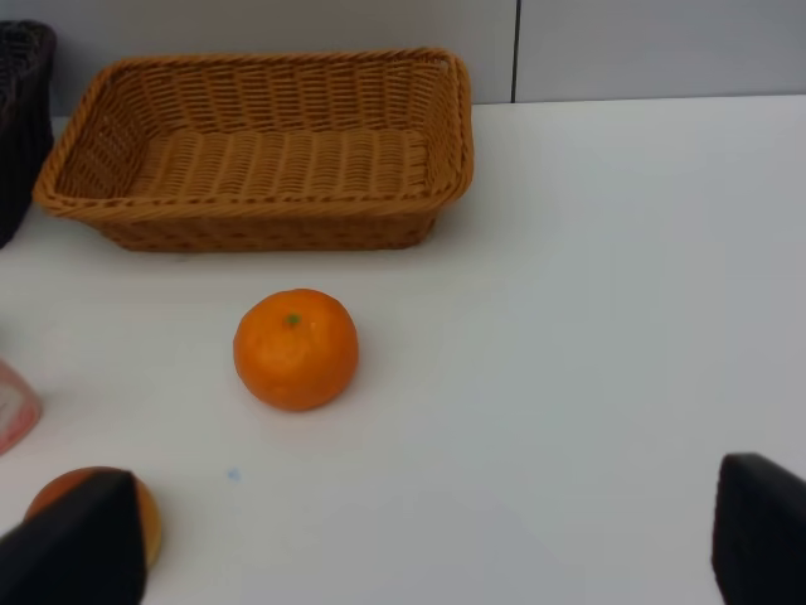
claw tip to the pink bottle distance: 41.0 centimetres
